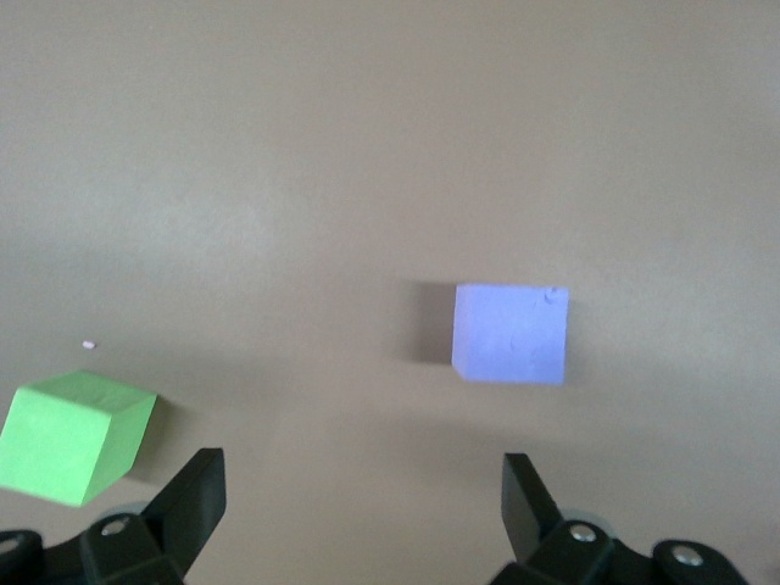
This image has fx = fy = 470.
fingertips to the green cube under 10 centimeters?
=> Nope.
